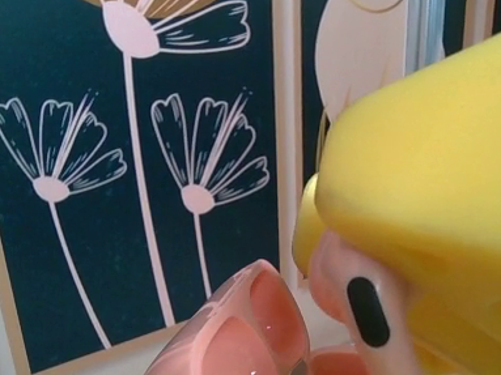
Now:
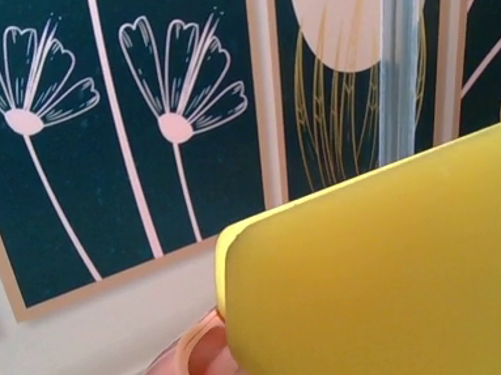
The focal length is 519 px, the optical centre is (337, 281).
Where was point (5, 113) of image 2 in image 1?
[34, 180]
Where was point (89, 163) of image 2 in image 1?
[110, 231]
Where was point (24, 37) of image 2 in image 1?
[60, 110]
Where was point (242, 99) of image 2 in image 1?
[264, 174]
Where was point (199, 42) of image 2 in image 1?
[227, 119]
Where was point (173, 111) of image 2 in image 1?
[196, 183]
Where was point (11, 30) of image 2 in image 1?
[49, 103]
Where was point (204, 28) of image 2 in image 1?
[233, 106]
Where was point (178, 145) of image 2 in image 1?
[199, 216]
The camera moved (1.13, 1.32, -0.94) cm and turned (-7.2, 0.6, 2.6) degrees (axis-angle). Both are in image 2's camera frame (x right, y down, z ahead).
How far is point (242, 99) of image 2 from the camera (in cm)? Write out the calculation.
Same point in image 1: (264, 174)
Lens distortion: small
Without the rotation = (264, 174) rotated by (7.2, -0.6, -2.6) degrees = (249, 107)
Parallax in y = 107 - 99 = 8 px, too small to triangulate
Depth by eye ~ 60.9 cm
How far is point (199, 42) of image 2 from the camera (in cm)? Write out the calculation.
Same point in image 1: (227, 119)
Lens distortion: small
Without the rotation = (227, 119) rotated by (7.2, -0.6, -2.6) degrees = (207, 49)
Parallax in x = 207 - 199 = 8 px, too small to triangulate
Depth by eye ~ 54.5 cm
